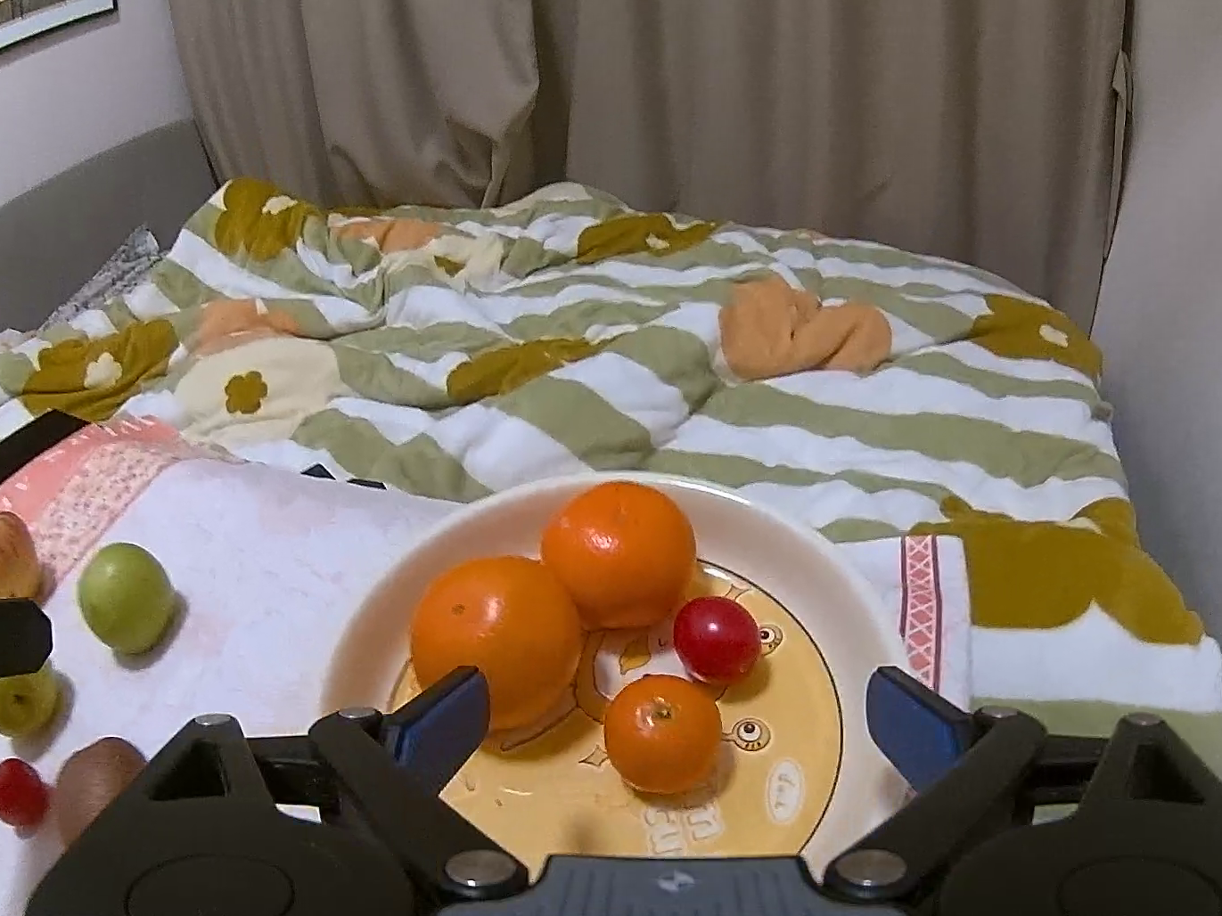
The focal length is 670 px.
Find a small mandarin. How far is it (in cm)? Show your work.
Pixel: (662, 732)
Endpoints: (603, 736), (723, 736)
Size in pixels = 723 - 603 = 120 px
Physical size ≈ 3.7 cm
Depth = focal length × physical size / size in pixels = 670 × 3.7 / 120 = 20.7 cm
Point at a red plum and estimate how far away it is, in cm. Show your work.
Pixel: (716, 639)
Endpoints: (683, 606), (749, 672)
Size in pixels = √((749 - 683)² + (672 - 606)²) = 93 px
Physical size ≈ 3.2 cm
Depth = focal length × physical size / size in pixels = 670 × 3.2 / 93 = 23.1 cm
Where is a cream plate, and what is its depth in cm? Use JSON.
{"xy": [807, 541], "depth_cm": 24.6}
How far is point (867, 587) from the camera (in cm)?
22.8
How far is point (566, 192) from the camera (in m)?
1.198
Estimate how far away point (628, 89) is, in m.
1.110
